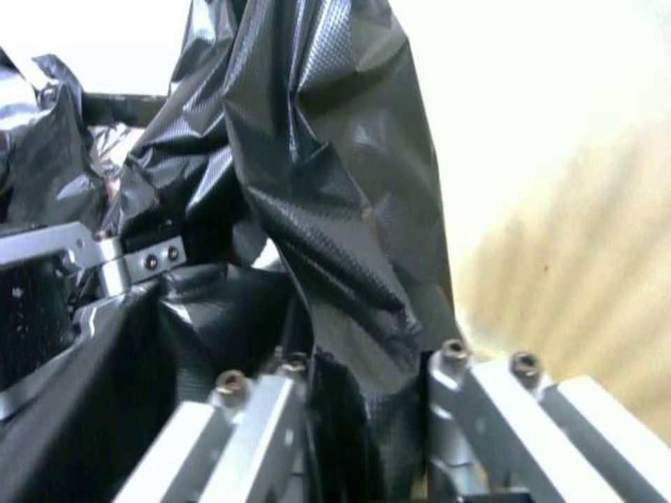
Compute the depth of the point at (63, 213) in camera coordinates.
A) 1.53 metres
B) 0.71 metres
C) 0.48 metres
D) 1.04 metres
=> C
